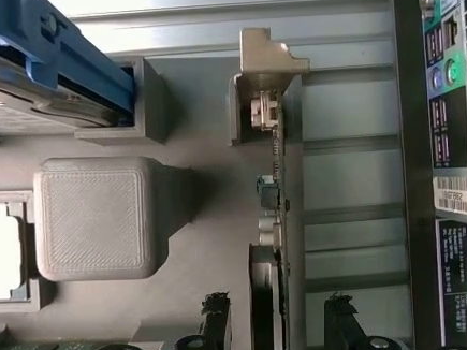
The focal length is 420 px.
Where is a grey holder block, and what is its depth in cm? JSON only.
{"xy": [108, 213], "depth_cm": 9.6}
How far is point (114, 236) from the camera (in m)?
0.096
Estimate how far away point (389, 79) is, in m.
0.241
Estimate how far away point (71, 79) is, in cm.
12.8
